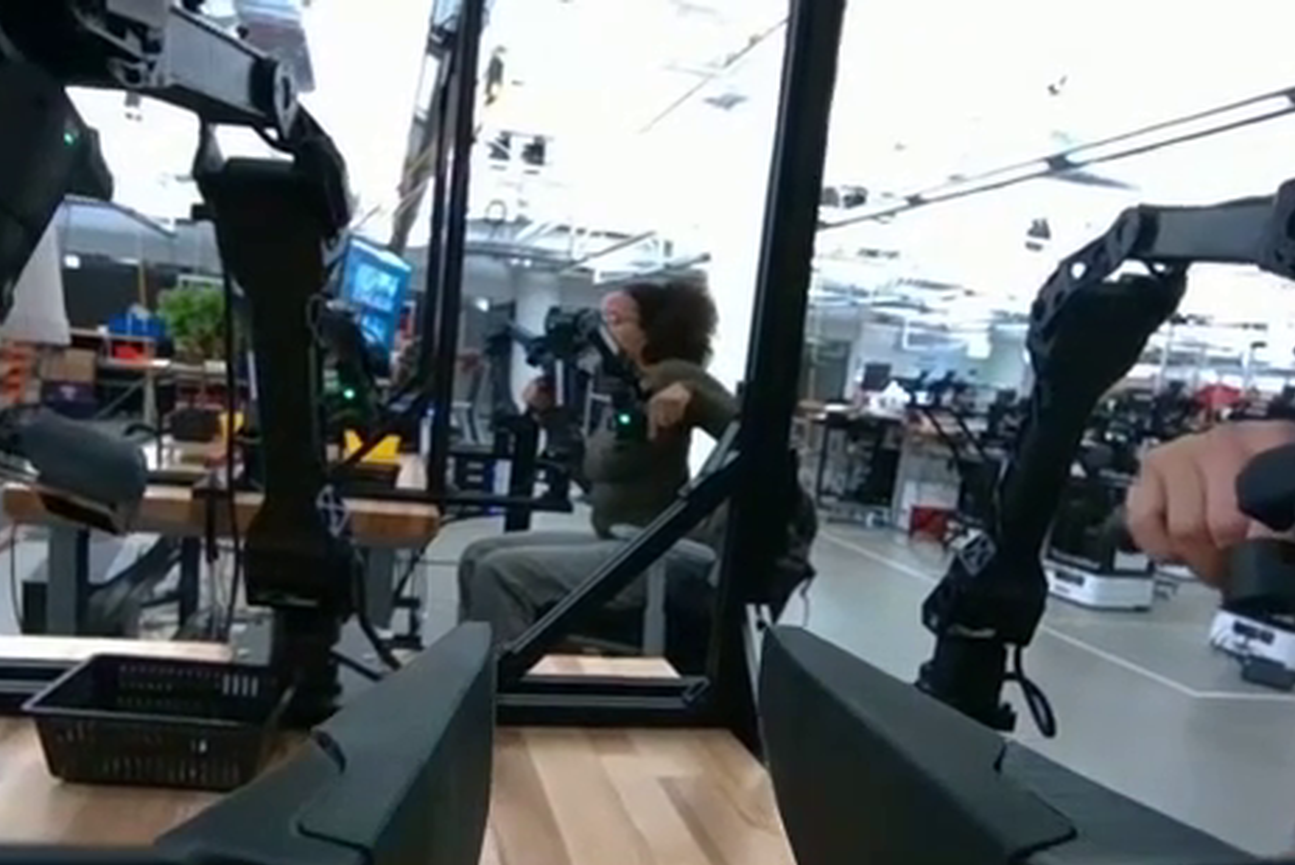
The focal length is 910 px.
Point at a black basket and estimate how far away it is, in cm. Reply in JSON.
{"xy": [149, 723], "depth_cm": 57.8}
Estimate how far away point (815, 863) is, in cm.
8.8
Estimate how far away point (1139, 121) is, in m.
4.218
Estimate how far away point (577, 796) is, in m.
0.644
